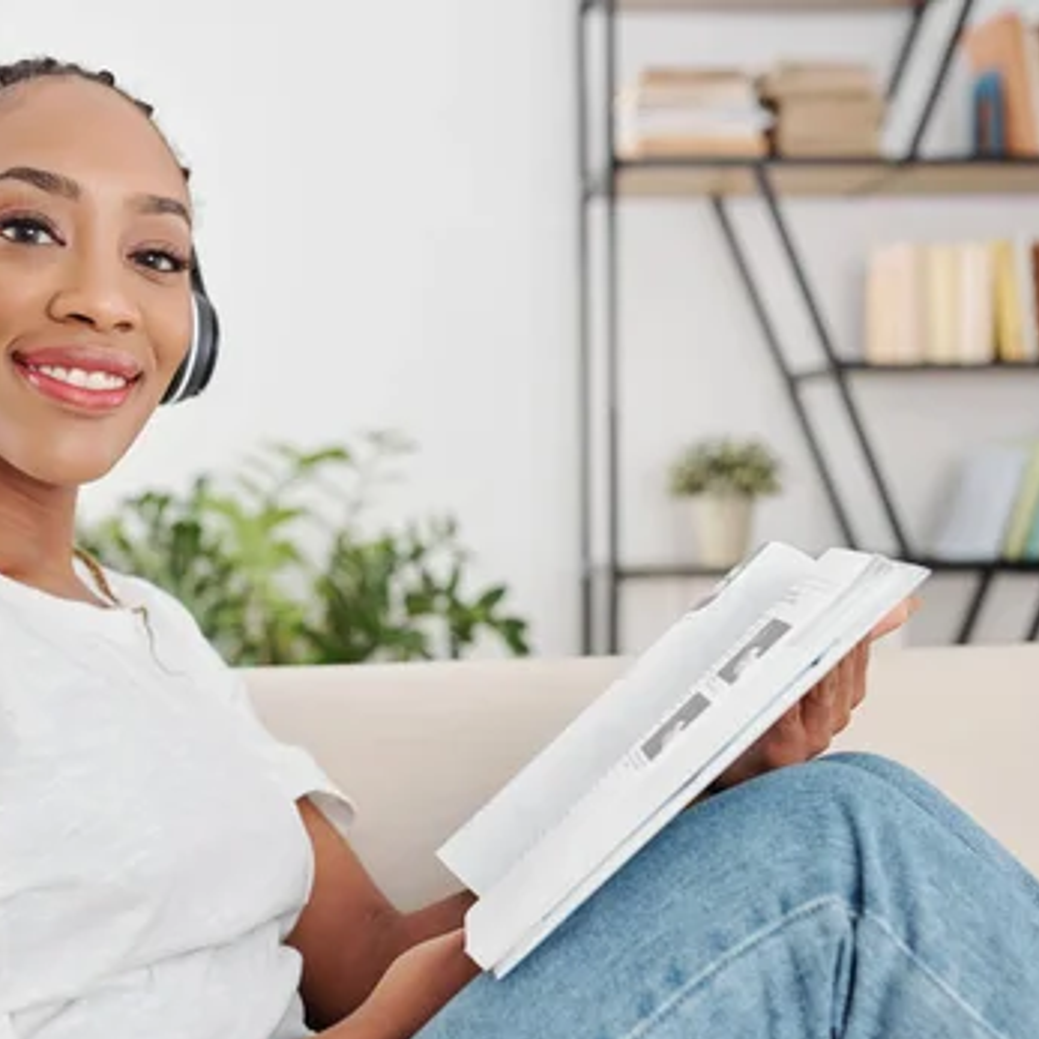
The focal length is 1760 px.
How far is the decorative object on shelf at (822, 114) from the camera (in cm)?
320.7
